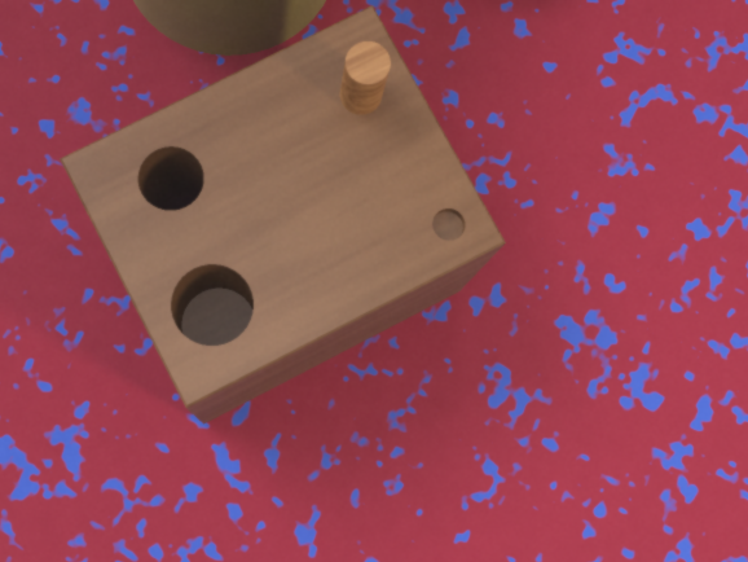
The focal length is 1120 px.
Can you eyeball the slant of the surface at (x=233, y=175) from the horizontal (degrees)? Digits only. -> 0
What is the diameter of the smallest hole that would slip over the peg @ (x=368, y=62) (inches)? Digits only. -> 0.4
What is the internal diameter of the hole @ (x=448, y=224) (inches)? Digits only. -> 0.3
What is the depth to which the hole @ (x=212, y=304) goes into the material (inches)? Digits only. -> 1.2
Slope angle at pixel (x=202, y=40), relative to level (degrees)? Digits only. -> 87
